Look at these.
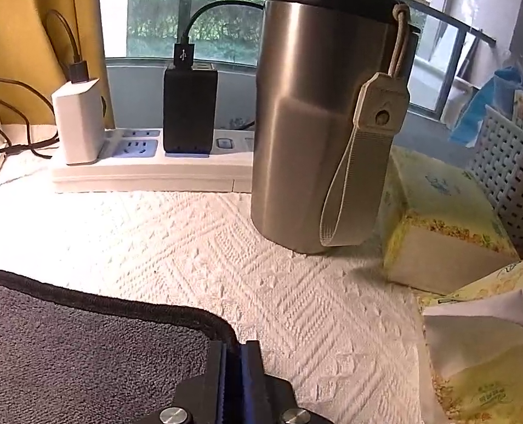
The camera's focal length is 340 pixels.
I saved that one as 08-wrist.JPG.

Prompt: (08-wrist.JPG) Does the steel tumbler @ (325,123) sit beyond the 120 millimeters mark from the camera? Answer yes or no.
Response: yes

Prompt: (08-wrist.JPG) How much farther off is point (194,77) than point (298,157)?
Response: 38 millimeters

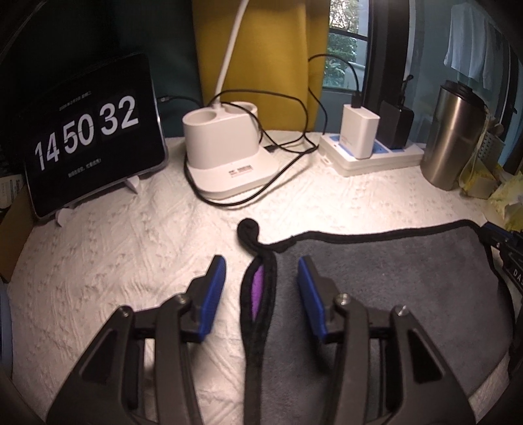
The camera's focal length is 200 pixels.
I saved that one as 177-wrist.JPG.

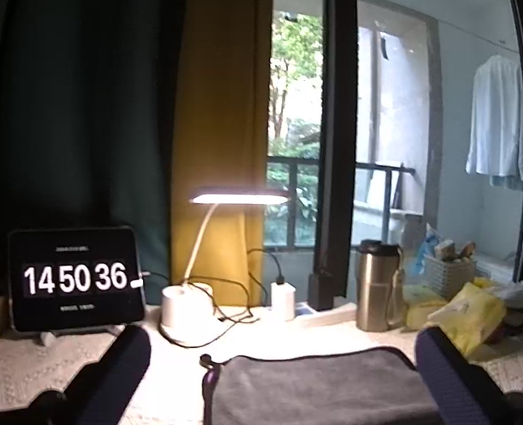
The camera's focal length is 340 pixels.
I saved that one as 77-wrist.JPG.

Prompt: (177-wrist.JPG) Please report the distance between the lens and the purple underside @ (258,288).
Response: 140 millimeters

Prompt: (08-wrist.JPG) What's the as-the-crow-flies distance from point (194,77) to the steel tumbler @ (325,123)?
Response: 108 millimeters

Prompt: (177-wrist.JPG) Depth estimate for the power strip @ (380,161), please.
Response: 233 millimeters

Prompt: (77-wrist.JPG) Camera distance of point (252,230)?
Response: 614 millimeters

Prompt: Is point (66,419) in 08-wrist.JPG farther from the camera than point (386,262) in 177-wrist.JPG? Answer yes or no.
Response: no

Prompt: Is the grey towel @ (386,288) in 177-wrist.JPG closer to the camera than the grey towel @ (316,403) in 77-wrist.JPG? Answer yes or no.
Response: yes

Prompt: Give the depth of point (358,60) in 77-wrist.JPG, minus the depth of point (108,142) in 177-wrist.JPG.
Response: 542 millimeters

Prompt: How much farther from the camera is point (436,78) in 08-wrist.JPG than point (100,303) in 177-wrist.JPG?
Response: 1707 millimeters

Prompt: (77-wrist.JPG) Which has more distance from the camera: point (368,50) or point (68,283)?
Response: point (368,50)

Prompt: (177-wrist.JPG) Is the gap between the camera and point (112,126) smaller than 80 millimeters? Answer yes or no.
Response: no

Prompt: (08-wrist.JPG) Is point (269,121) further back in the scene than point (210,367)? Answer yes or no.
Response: yes

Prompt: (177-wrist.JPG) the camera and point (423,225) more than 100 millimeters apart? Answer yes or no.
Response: yes

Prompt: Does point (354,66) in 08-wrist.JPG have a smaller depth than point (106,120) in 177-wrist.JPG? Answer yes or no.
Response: yes

